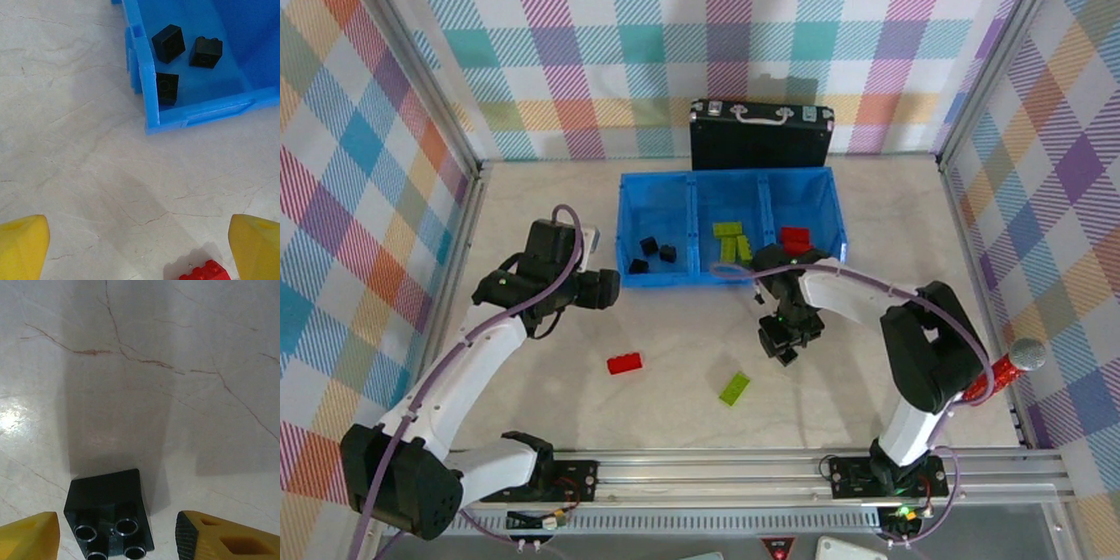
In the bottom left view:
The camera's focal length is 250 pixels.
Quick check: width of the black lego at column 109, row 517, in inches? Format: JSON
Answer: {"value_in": 1.2}
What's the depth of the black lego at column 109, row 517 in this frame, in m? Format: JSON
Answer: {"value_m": 0.098}
